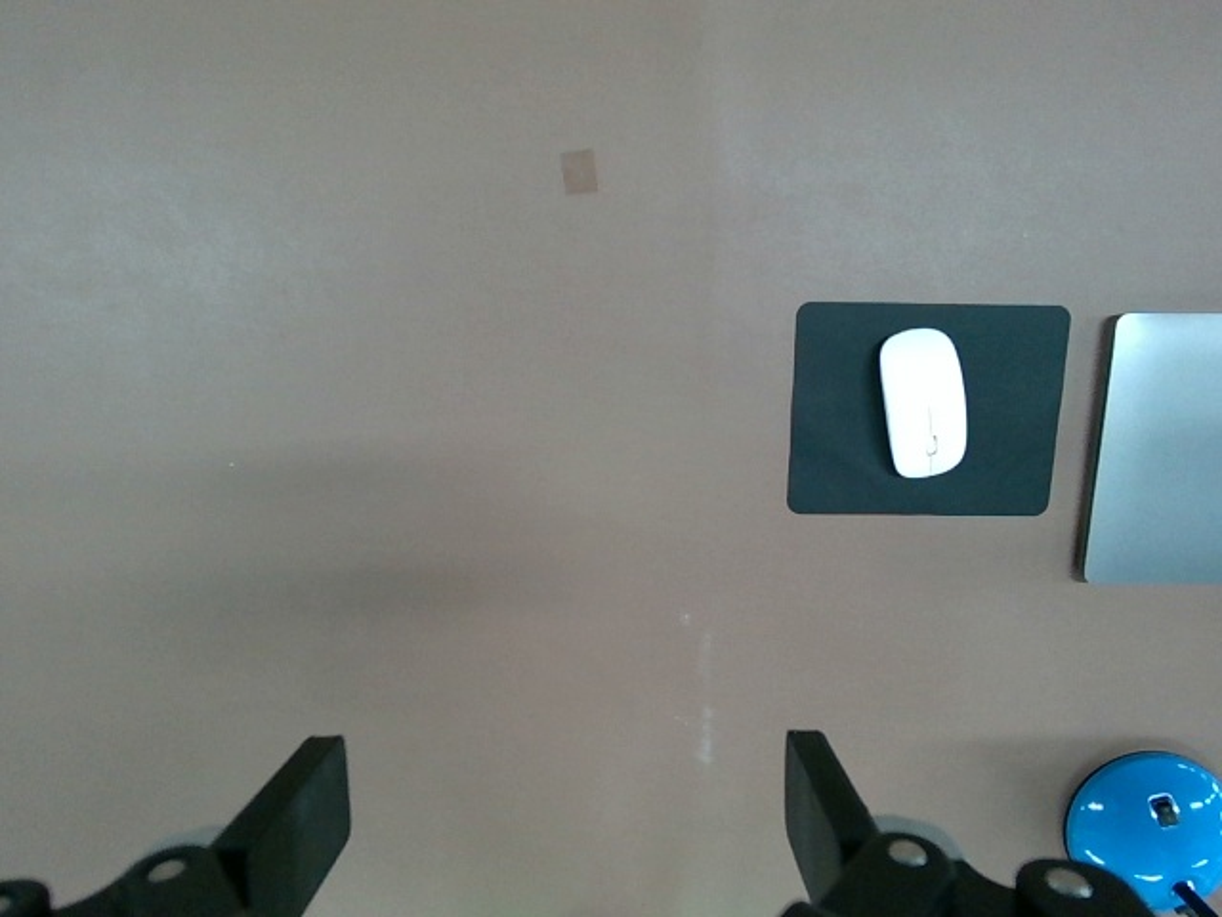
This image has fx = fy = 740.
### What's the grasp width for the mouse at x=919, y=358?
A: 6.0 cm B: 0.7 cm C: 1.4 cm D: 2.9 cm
A: 6.0 cm

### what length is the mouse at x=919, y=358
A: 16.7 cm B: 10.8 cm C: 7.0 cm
B: 10.8 cm

